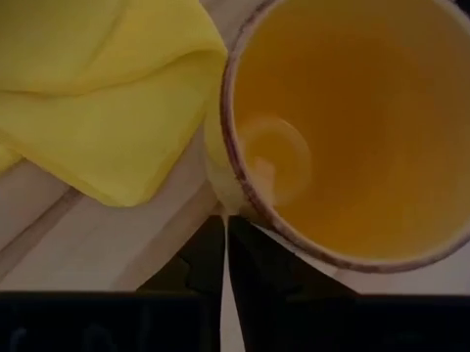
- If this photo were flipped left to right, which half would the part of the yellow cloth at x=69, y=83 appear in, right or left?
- Right
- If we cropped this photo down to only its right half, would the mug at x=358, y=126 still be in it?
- Yes
